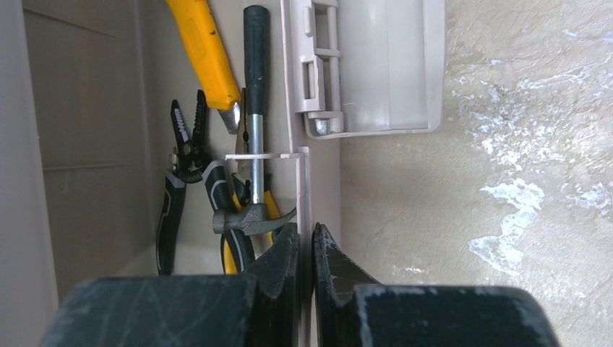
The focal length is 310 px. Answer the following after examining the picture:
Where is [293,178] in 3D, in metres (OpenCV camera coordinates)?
(-0.014, 0.001, 0.243)

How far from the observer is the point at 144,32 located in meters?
0.268

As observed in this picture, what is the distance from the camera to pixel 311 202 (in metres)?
0.131

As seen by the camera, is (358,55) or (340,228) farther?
(340,228)

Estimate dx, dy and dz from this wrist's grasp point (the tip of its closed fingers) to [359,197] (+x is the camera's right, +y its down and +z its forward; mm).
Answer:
(36, -12, 80)

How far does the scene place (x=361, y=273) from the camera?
8.4 centimetres

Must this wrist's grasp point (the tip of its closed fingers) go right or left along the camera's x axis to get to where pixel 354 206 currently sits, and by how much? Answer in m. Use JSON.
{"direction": "right", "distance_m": 0.033}

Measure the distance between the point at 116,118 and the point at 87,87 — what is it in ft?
0.096

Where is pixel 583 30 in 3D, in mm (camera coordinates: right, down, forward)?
(149, -81, 170)

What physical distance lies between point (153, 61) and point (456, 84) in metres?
0.244

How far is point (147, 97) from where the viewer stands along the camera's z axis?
0.888 ft

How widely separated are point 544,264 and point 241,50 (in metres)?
0.251

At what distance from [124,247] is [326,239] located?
21.2 centimetres

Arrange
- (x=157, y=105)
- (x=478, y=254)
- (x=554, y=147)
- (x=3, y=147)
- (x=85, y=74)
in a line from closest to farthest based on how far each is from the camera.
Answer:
(x=3, y=147), (x=554, y=147), (x=478, y=254), (x=85, y=74), (x=157, y=105)

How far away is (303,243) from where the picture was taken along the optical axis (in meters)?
0.113

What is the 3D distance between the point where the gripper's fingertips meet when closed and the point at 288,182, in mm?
100

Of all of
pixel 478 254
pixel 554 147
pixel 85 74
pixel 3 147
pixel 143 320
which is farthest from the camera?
pixel 85 74

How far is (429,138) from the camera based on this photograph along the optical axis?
206mm

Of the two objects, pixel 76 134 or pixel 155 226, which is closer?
pixel 76 134

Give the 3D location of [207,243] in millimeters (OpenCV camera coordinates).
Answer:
(-92, 58, 275)

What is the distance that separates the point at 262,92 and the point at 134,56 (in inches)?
5.05

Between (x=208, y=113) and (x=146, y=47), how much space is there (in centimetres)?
8.5

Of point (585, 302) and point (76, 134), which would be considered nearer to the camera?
point (585, 302)

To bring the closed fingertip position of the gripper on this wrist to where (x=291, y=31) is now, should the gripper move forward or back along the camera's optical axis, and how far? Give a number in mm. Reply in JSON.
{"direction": "back", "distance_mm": 21}

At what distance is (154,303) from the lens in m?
0.032

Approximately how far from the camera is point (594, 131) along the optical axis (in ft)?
0.568

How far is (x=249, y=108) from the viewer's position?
0.737 feet
